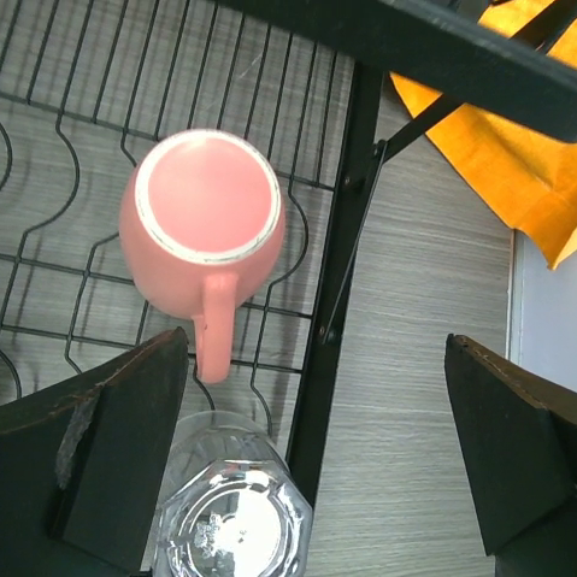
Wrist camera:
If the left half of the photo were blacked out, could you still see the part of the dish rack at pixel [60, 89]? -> no
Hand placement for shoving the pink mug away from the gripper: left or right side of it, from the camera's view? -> right
